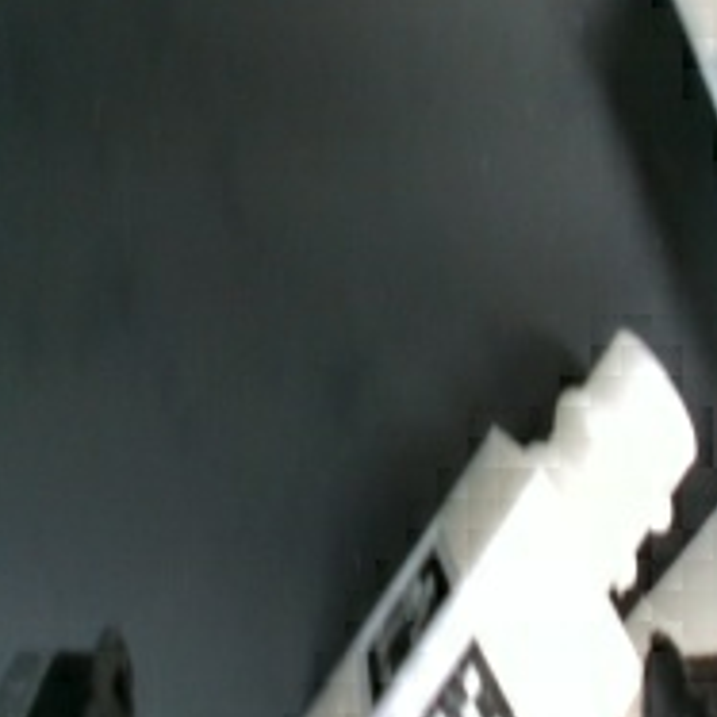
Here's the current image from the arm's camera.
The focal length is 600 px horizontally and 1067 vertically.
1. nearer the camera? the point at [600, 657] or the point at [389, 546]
The point at [600, 657]
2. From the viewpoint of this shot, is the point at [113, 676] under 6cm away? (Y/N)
N
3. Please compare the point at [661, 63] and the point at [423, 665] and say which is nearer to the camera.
The point at [423, 665]
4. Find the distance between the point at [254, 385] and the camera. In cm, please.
13.5cm
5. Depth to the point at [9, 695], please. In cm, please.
7.2cm
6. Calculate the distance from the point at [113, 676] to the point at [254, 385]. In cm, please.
6.1cm
